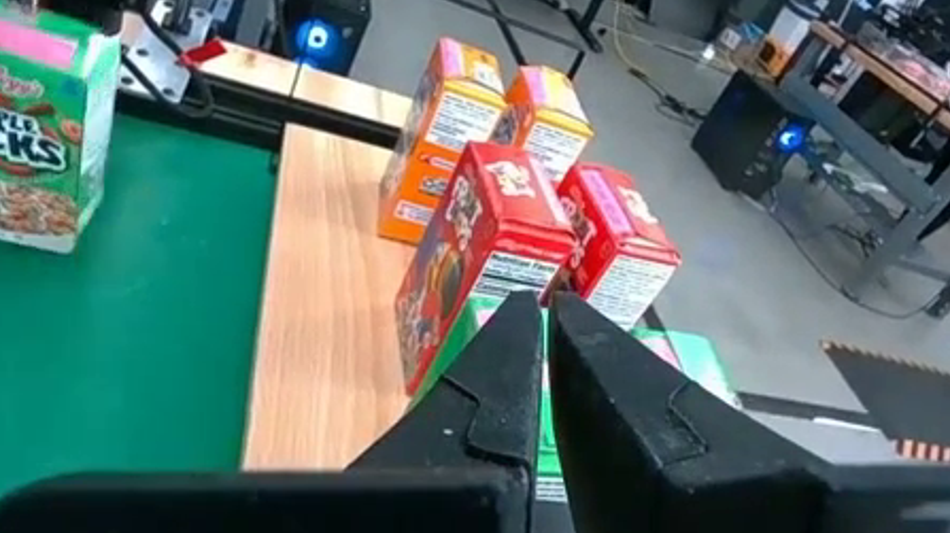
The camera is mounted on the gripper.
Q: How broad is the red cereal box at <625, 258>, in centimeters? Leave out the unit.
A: 5.1
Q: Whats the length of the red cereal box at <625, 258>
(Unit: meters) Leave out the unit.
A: 0.082
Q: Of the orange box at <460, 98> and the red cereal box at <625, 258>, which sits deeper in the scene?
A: orange box
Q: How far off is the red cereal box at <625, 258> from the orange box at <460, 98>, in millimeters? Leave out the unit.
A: 143
